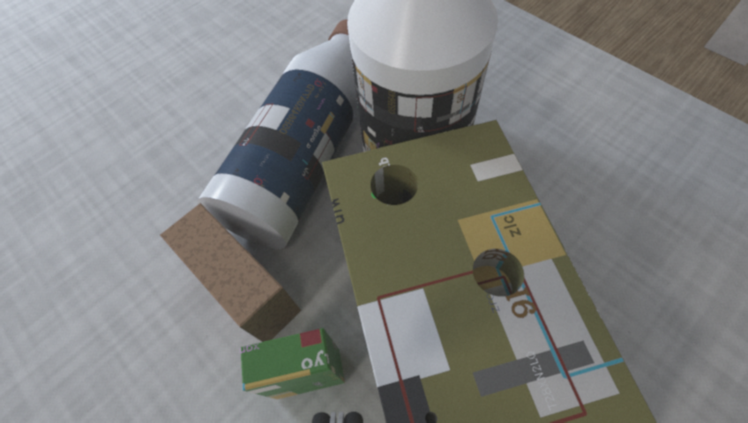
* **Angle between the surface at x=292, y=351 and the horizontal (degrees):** 0
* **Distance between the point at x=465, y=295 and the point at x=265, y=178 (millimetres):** 116
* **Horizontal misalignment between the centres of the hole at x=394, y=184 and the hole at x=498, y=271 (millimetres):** 61
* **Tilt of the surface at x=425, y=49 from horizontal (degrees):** 52
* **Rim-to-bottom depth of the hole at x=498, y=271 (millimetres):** 21
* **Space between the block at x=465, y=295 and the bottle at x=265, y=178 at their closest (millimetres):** 13
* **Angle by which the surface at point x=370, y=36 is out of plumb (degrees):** 38
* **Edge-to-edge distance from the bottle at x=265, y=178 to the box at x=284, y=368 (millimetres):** 58
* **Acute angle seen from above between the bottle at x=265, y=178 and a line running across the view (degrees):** 68
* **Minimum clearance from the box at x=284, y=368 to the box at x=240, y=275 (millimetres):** 11
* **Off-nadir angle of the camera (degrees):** 28
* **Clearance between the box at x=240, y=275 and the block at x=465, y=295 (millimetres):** 32
